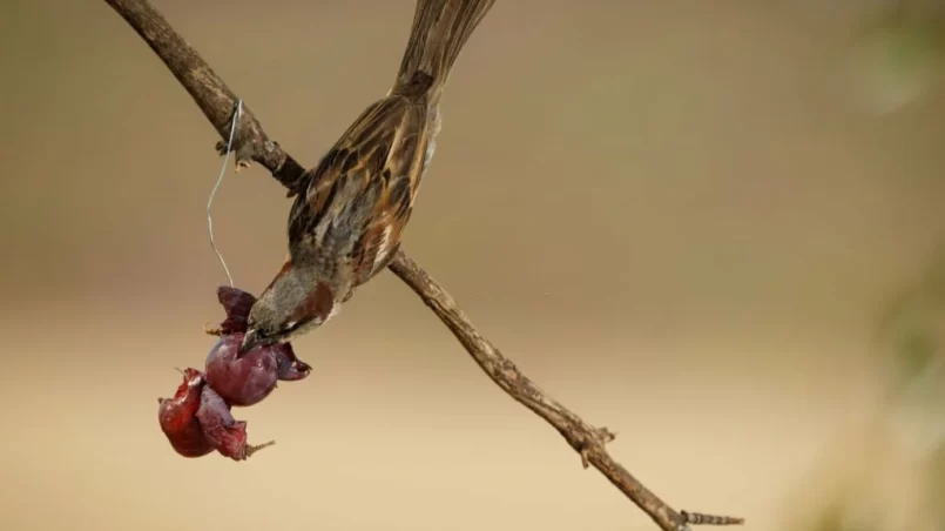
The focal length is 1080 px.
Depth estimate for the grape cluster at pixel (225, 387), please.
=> 37.8 cm
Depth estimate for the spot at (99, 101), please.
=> 56.5 cm
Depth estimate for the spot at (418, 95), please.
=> 45.4 cm
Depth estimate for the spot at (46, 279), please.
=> 55.8 cm
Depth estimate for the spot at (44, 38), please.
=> 55.9 cm
